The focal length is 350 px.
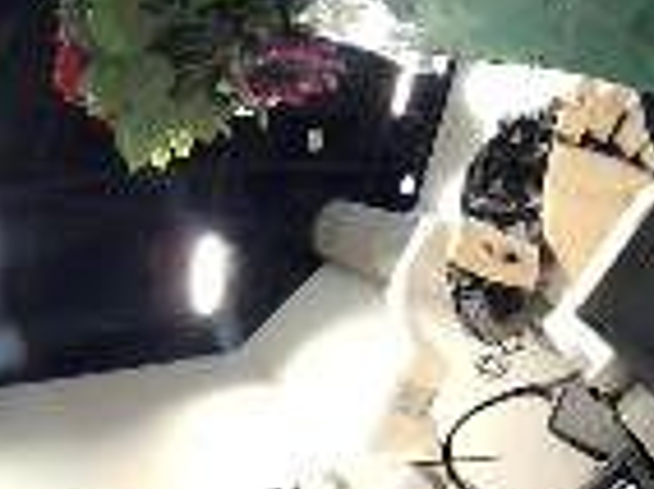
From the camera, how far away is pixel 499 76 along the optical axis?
12.285 ft

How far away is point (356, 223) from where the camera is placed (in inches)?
152.08

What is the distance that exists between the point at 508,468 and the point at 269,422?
1.664 meters

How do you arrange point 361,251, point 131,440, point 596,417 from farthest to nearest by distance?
point 361,251 → point 131,440 → point 596,417

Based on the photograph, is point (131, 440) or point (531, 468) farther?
point (131, 440)

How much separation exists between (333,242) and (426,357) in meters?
3.672

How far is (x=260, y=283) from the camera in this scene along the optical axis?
378.0cm

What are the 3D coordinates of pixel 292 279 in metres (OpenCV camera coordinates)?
(-0.401, 0.386, 4.062)

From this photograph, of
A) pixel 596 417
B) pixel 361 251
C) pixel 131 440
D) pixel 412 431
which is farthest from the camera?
pixel 361 251

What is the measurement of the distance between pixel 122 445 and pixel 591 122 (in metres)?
2.645

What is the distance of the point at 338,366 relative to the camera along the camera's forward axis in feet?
9.315

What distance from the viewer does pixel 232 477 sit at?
1.818 meters

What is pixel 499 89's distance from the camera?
372.4 centimetres

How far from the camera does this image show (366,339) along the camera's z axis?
10.017ft

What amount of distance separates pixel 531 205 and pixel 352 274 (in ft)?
12.336

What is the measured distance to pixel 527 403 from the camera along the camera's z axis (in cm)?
188.7

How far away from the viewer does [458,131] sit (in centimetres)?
406.9

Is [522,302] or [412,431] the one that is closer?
[522,302]

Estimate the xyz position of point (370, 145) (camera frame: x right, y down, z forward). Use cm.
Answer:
(49.7, -121.8, 425.5)

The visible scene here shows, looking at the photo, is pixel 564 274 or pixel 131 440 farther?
pixel 131 440

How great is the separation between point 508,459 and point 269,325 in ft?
8.147

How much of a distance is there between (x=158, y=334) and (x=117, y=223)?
1.064 m

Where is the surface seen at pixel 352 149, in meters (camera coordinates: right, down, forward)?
(0.273, -1.135, 4.207)
